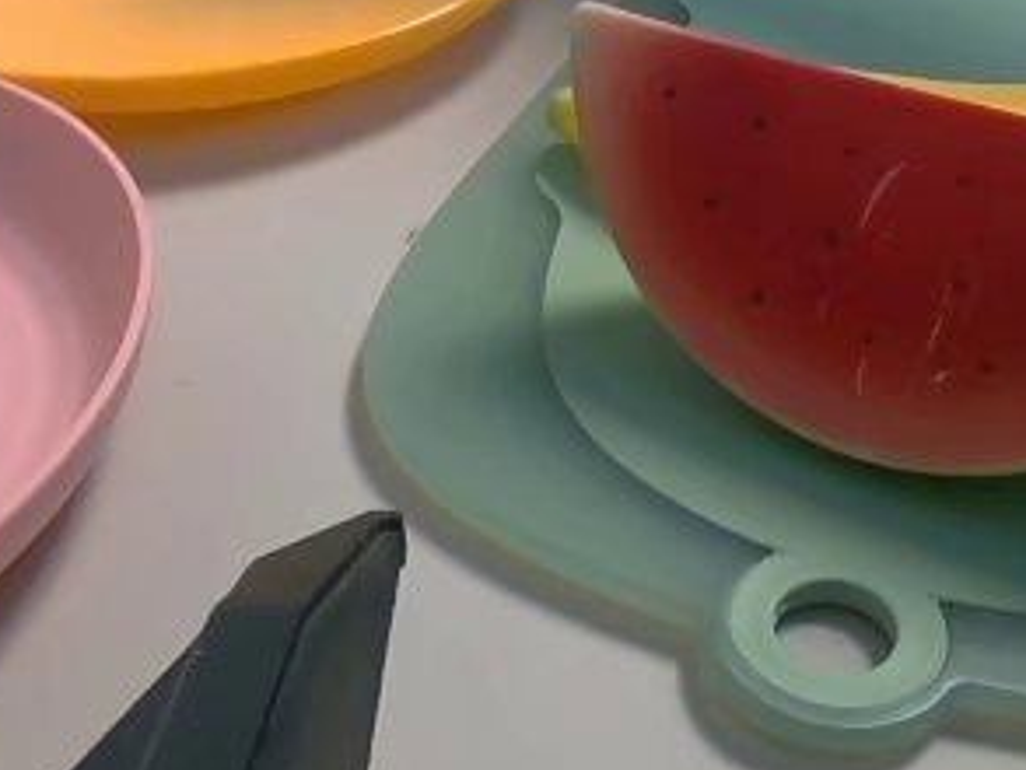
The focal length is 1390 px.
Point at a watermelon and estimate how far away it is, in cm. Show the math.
Pixel: (936, 281)
Edge pixels: (892, 463), (980, 106)
Span in the image = sqrt((980 - 892)**2 + (463 - 106)**2) = 368 px
Real span ~ 6.0 cm
Depth = focal length * real span / span in the image = 1390 * 6.0 / 368 = 22.7 cm
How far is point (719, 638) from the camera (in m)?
0.222
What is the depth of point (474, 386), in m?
0.267
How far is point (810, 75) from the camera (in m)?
0.225
